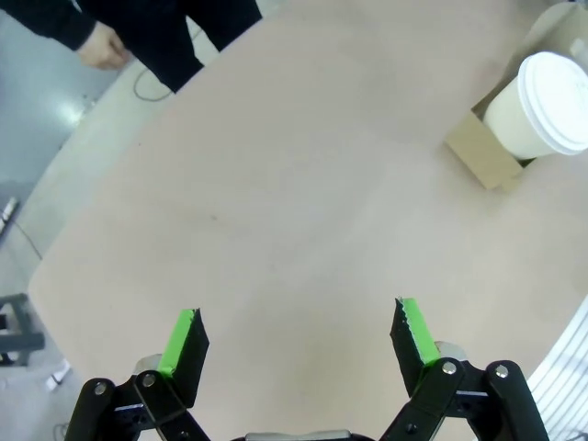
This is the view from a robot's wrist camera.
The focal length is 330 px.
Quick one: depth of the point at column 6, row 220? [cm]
About 159.9 cm from the camera.
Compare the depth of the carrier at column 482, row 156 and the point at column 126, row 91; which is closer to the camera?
Going with the carrier at column 482, row 156.
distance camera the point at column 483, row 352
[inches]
Close to 13.3 in.
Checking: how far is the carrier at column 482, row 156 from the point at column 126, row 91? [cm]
My estimate is 181.9 cm.
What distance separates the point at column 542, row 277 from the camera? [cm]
34.0 cm, roughly.
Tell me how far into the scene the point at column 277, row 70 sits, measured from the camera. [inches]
16.4 in or so.
